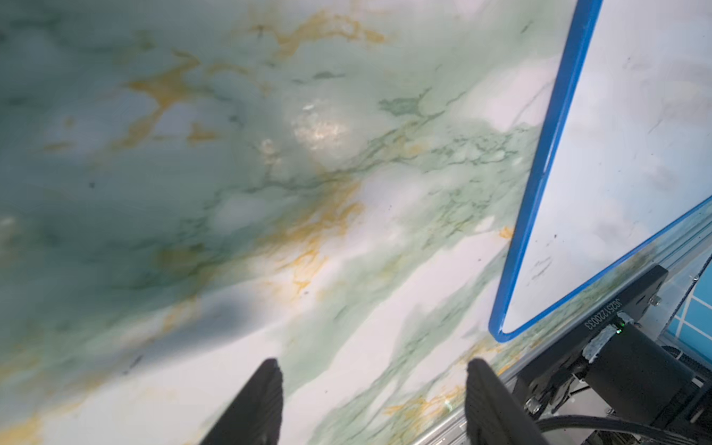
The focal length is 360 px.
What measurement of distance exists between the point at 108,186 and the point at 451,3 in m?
0.08

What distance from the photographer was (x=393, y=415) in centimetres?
19.3

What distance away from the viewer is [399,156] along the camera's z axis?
0.323 feet

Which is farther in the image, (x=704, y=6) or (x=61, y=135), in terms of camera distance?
(x=704, y=6)

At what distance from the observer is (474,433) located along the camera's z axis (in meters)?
0.09

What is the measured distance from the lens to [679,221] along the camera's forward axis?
312 mm

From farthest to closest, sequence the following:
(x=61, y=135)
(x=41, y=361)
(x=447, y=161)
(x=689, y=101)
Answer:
(x=689, y=101)
(x=447, y=161)
(x=41, y=361)
(x=61, y=135)

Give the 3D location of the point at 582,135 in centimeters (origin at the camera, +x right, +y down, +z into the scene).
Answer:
(9.5, -3.4, 14.4)

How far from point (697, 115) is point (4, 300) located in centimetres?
30.8

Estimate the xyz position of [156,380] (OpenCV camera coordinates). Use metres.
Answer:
(-0.051, 0.037, 0.098)

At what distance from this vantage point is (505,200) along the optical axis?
139mm

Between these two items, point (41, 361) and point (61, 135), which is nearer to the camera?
point (61, 135)

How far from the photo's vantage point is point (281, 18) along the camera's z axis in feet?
0.21

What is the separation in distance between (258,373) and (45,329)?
44 mm

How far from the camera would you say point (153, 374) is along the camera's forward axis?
9.7 centimetres

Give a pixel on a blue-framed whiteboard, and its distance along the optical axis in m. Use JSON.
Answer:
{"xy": [657, 109], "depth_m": 0.168}

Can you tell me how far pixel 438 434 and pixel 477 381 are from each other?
0.18 meters

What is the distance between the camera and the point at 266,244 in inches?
3.61
